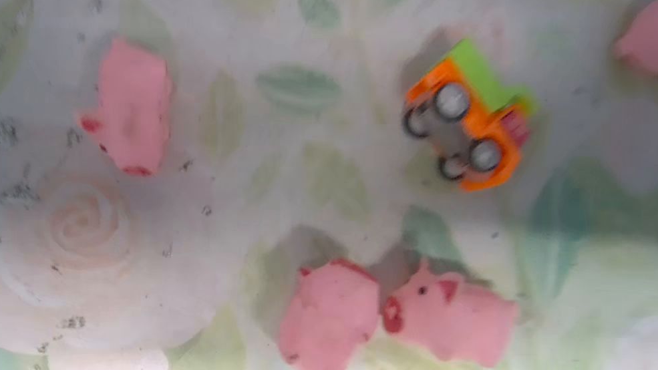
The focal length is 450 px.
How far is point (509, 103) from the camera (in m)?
0.16
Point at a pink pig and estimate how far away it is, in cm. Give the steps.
Position in the image: (126, 123)
Opposite edges: (111, 158), (155, 55)
Span in pixels = √((155 − 111)² + (158 − 55)²) = 112 px
Real span ≈ 3.8 cm
Depth = focal length × real span ÷ span in pixels = 450 × 3.8 ÷ 112 = 15.3 cm
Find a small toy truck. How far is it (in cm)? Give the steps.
Position in the image: (464, 113)
Opposite edges: (422, 78), (519, 162)
Span in pixels = √((519 − 422)² + (162 − 78)²) = 128 px
Real span ≈ 4.4 cm
Depth = focal length × real span ÷ span in pixels = 450 × 4.4 ÷ 128 = 15.5 cm
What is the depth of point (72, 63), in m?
0.18
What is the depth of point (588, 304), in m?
0.19
